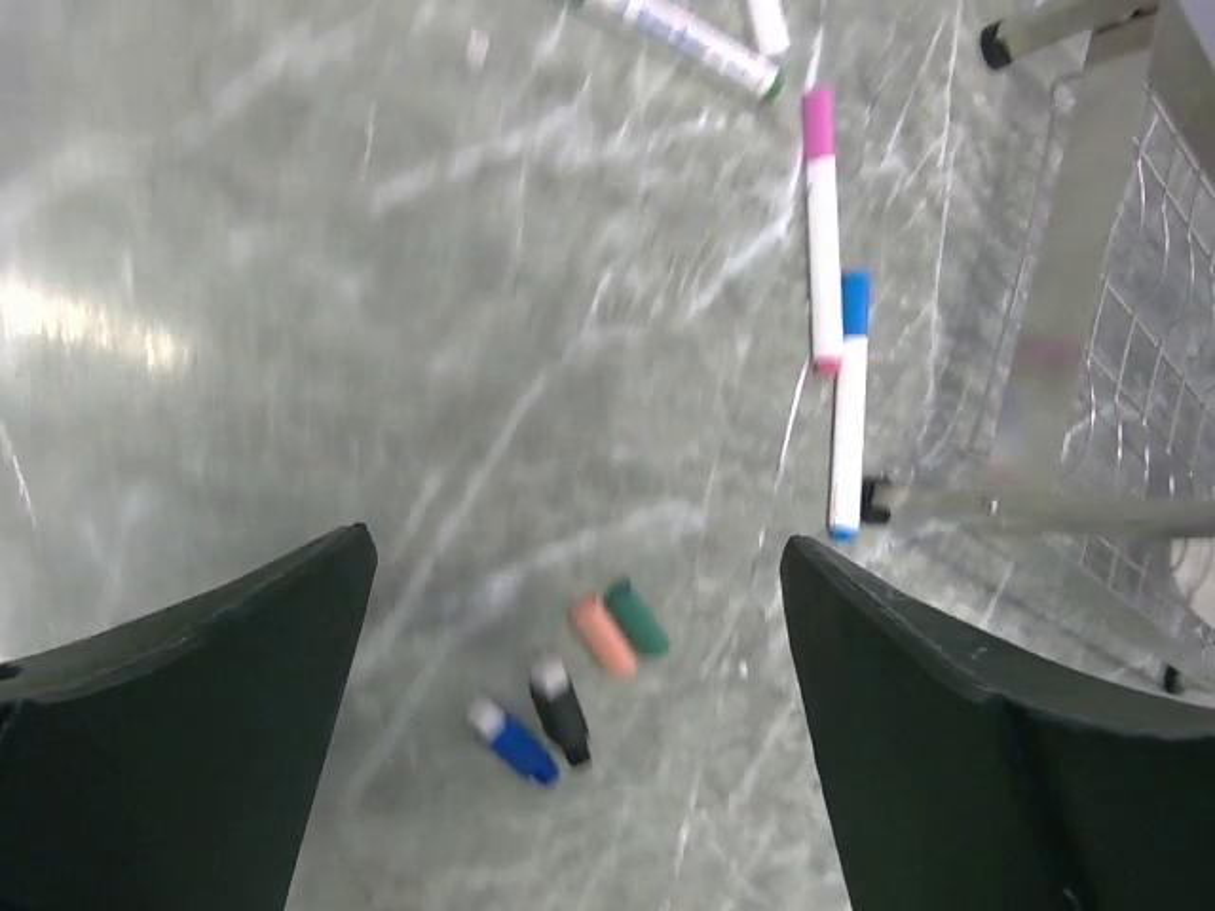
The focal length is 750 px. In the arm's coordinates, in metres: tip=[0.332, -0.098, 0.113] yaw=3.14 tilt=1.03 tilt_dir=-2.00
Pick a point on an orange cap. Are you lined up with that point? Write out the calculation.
Orange cap: at (604, 640)
Going straight down, the gripper lands at: (404, 518)
Offset right in the image ≈ 0.071 m
Offset up in the image ≈ -0.045 m
Image right, in the arm's axes = (cos(yaw), sin(yaw)) = (cos(3.14), sin(3.14)) = (-1.000, 0.002)
Image up, in the arm's axes = (-sin(yaw), cos(yaw)) = (-0.002, -1.000)
Move = offset right × image right + offset up × image up = 0.071 × (-1.000, 0.002) + (-0.045) × (-0.002, -1.000) = (-0.071, 0.045) m
Goal = tip + move = (0.332, -0.098) + (-0.071, 0.045) = (0.261, -0.053) m
Length of the move = √((-0.071)² + 0.045²) = 0.084 m
Lined up (within 0.02 m)? 0.084 ≥ 0.02, so no
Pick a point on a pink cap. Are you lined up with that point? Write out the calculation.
Pink cap: at (821, 99)
Going straight down, the gripper lands at: (404, 518)
Offset right in the image ≈ 0.174 m
Offset up in the image ≈ 0.177 m
Image right, in the arm's axes = (cos(yaw), sin(yaw)) = (cos(3.14), sin(3.14)) = (-1.000, 0.002)
Image up, in the arm's axes = (-sin(yaw), cos(yaw)) = (-0.002, -1.000)
Move = offset right × image right + offset up × image up = 0.174 × (-1.000, 0.002) + 0.177 × (-0.002, -1.000) = (-0.174, -0.177) m
Goal = tip + move = (0.332, -0.098) + (-0.174, -0.177) = (0.158, -0.275) m
Length of the move = √((-0.174)² + (-0.177)²) = 0.248 m
Lined up (within 0.02 m)? 0.248 ≥ 0.02, so no
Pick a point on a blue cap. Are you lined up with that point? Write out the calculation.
Blue cap: at (855, 279)
Going straight down, the gripper lands at: (404, 518)
Offset right in the image ≈ 0.198 m
Offset up in the image ≈ 0.102 m
Image right, in the arm's axes = (cos(yaw), sin(yaw)) = (cos(3.14), sin(3.14)) = (-1.000, 0.002)
Image up, in the arm's axes = (-sin(yaw), cos(yaw)) = (-0.002, -1.000)
Move = offset right × image right + offset up × image up = 0.198 × (-1.000, 0.002) + 0.102 × (-0.002, -1.000) = (-0.198, -0.102) m
Goal = tip + move = (0.332, -0.098) + (-0.198, -0.102) = (0.134, -0.200) m
Length of the move = √((-0.198)² + (-0.102)²) = 0.223 m
Lined up (within 0.02 m)? 0.223 ≥ 0.02, so no
